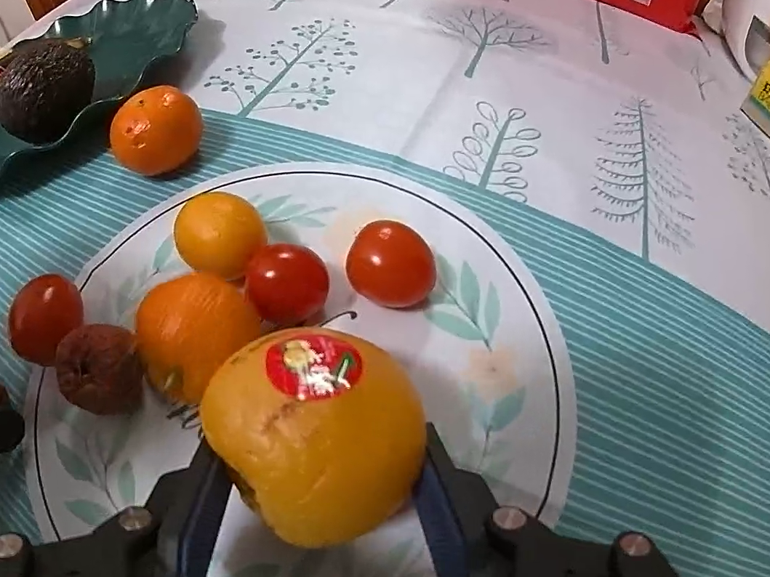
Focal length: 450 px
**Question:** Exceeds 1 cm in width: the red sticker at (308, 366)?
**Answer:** yes

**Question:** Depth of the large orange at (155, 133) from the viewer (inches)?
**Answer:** About 6.8 in.

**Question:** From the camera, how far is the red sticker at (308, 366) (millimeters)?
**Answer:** Close to 96 mm.

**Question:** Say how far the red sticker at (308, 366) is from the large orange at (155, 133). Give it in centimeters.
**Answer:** Estimated: 13.7 cm.

